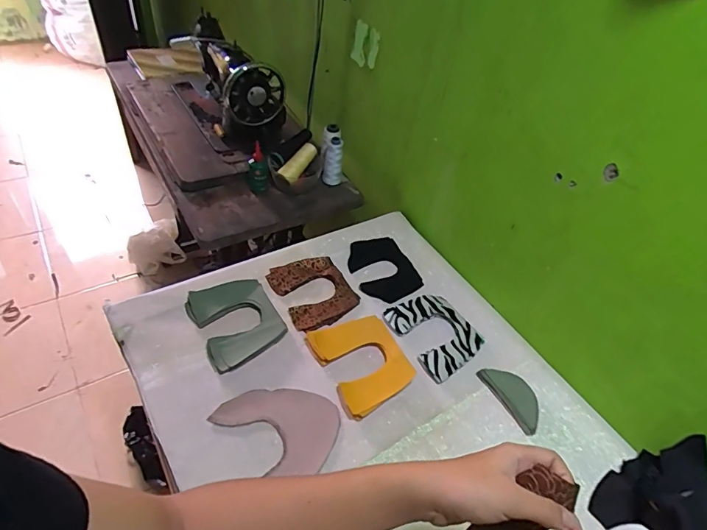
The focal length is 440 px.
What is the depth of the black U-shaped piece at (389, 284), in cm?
86.7
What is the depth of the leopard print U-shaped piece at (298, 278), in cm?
80.3
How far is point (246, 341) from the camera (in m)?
0.720
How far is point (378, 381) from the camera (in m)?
0.690
